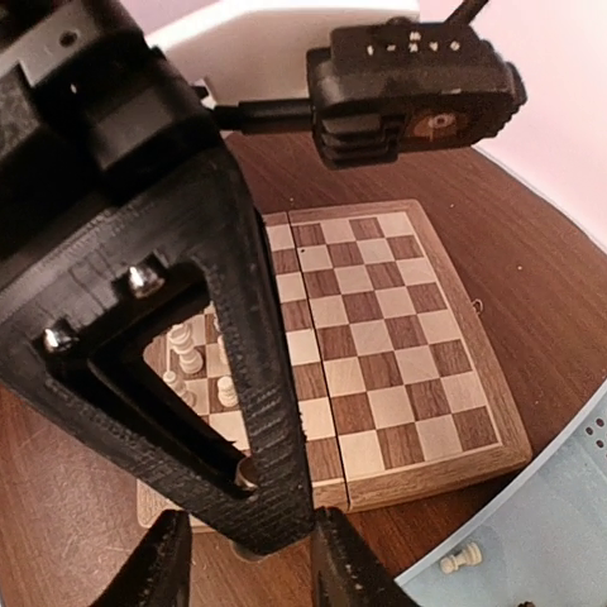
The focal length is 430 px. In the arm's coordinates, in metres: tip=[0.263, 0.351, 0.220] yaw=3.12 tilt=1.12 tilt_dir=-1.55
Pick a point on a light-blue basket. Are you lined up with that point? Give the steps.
Light-blue basket: pixel (559, 536)
Spot straight below the gripper: (251, 529)
Error right in the image ≈ 0.210 m
Error up in the image ≈ -0.007 m
Image right, in the arm's axes = (cos(yaw), sin(yaw)) = (cos(3.12), sin(3.12)) = (-1.000, 0.022)
Image up, in the arm's axes = (-sin(yaw), cos(yaw)) = (-0.022, -1.000)
Move = error right * image right + error up * image up = 0.210 * (-1.000, 0.022) + (-0.007) * (-0.022, -1.000) = (-0.210, 0.012) m
New position = tip + move = (0.263, 0.351) + (-0.210, 0.012) = (0.053, 0.363) m
Length of the move = sqrt((-0.210)^2 + 0.012^2) = 0.210 m
Lined up (within 0.02 m)? 0.210 >= 0.02, so no
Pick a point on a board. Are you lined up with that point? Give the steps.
Board: pixel (410, 416)
Spot straight below the gripper: (251, 529)
Error right in the image ≈ 0.099 m
Error up in the image ≈ 0.103 m
Image right, in the arm's axes = (cos(yaw), sin(yaw)) = (cos(3.12), sin(3.12)) = (-1.000, 0.022)
Image up, in the arm's axes = (-sin(yaw), cos(yaw)) = (-0.022, -1.000)
Move = error right * image right + error up * image up = 0.099 * (-1.000, 0.022) + 0.103 * (-0.022, -1.000) = (-0.101, -0.101) m
New position = tip + move = (0.263, 0.351) + (-0.101, -0.101) = (0.162, 0.250) m
Length of the move = sqrt((-0.101)^2 + (-0.101)^2) = 0.143 m
Lined up (within 0.02 m)? 0.143 >= 0.02, so no
